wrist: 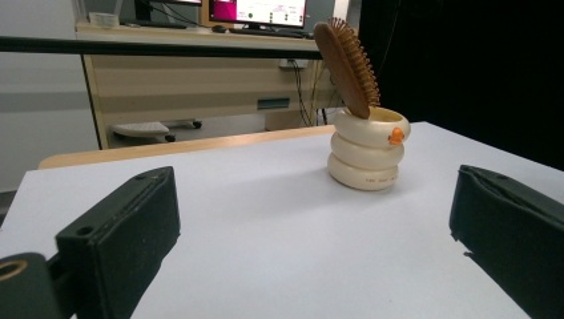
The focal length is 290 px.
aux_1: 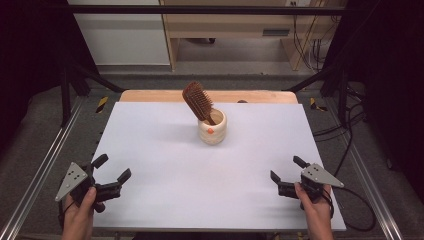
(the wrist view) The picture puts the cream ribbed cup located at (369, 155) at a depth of 37.4 cm.
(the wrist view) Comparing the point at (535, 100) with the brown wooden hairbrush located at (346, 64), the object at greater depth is the point at (535, 100).
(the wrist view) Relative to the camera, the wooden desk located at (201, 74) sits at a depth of 143.7 cm.
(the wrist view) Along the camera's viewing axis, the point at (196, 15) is 179.5 cm out.
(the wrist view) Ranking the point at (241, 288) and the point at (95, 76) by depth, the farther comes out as the point at (95, 76).
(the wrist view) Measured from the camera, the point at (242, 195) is 36.3 cm away.
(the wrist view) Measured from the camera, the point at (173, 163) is 42.2 cm away.
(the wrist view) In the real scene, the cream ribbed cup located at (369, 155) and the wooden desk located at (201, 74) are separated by 125.5 cm, point to point.
